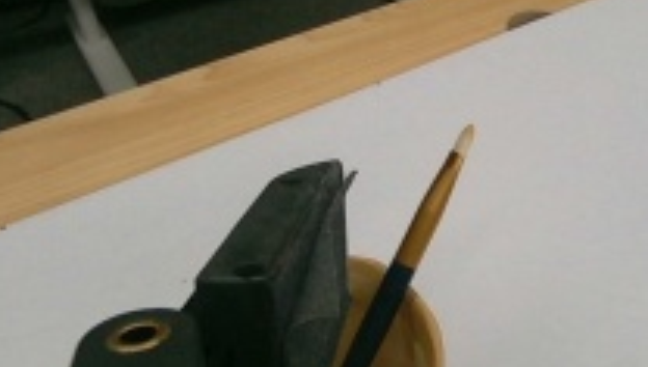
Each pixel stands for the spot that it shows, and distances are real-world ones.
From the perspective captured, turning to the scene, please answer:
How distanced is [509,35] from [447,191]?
10.60 inches

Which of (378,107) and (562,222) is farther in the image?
(378,107)

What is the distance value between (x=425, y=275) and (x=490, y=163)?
0.081 m

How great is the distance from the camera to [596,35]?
415mm

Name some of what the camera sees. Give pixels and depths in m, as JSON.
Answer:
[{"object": "paintbrush", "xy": [397, 278], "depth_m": 0.190}]

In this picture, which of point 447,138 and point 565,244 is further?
point 447,138

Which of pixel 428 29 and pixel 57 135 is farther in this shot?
pixel 428 29

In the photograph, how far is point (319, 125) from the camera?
0.371m

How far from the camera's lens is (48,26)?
5.888 ft

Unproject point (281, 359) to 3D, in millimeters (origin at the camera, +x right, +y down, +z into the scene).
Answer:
(-4, 20, 77)

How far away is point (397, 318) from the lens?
20.4 centimetres

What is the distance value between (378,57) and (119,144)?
167 millimetres

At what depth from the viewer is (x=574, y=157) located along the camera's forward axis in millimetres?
339

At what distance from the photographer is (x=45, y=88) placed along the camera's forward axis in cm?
160.5

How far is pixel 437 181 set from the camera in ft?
0.609

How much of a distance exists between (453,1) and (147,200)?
0.906ft

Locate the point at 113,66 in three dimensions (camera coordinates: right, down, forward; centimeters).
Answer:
(-43.6, -24.9, 153.7)

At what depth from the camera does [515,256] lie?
296mm
